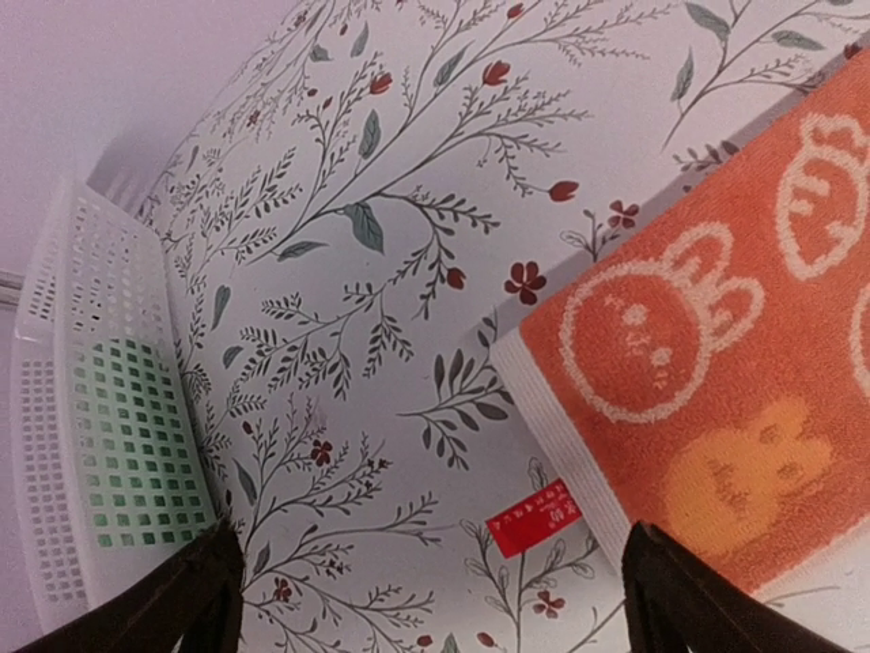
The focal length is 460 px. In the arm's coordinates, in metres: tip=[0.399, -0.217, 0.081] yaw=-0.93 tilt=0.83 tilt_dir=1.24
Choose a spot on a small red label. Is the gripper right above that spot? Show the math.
Small red label: pixel (548, 510)
Going straight down, the gripper lands at: (522, 511)
Gap right in the picture ≈ 0.007 m
Gap up in the picture ≈ 0.000 m
Picture right, in the arm's axes = (cos(yaw), sin(yaw)) = (cos(-0.93), sin(-0.93)) = (0.598, -0.802)
Picture up, in the arm's axes = (-sin(yaw), cos(yaw)) = (0.802, 0.598)
Move = gap right × picture right + gap up × picture up = 0.007 × (0.598, -0.802) + 0.000 × (0.802, 0.598) = (0.004, -0.006) m
New position = tip + move = (0.399, -0.217) + (0.004, -0.006) = (0.403, -0.223) m
Distance to move = √(0.004² + (-0.006)²) = 0.007 m
Lined up (within 0.02 m)? 0.007 < 0.02, so yes
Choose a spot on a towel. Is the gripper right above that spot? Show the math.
Towel: pixel (689, 384)
Going straight down, the gripper lands at: (522, 511)
Gap right in the picture ≈ 0.054 m
Gap up in the picture ≈ 0.039 m
Picture right, in the arm's axes = (cos(yaw), sin(yaw)) = (cos(-0.93), sin(-0.93)) = (0.598, -0.802)
Picture up, in the arm's axes = (-sin(yaw), cos(yaw)) = (0.802, 0.598)
Move = gap right × picture right + gap up × picture up = 0.054 × (0.598, -0.802) + 0.039 × (0.802, 0.598) = (0.064, -0.020) m
New position = tip + move = (0.399, -0.217) + (0.064, -0.020) = (0.463, -0.237) m
Distance to move = √(0.064² + (-0.020)²) = 0.067 m
Lined up (within 0.02 m)? 0.067 ≥ 0.02, so no
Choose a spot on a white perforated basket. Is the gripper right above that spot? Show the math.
White perforated basket: pixel (110, 483)
Going straight down, the gripper lands at: (522, 511)
Gap right in the picture ≈ -0.192 m
Gap up in the picture ≈ -0.010 m, after correcting for the viewing angle (in raw pixels, the point is above the landing spot)
Picture right, in the arm's axes = (cos(yaw), sin(yaw)) = (cos(-0.93), sin(-0.93)) = (0.598, -0.802)
Picture up, in the arm's axes = (-sin(yaw), cos(yaw)) = (0.802, 0.598)
Move = gap right × picture right + gap up × picture up = -0.192 × (0.598, -0.802) + (-0.010) × (0.802, 0.598) = (-0.123, 0.148) m
New position = tip + move = (0.399, -0.217) + (-0.123, 0.148) = (0.276, -0.069) m
Distance to move = √((-0.123)² + 0.148²) = 0.192 m
Lined up (within 0.02 m)? 0.192 ≥ 0.02, so no
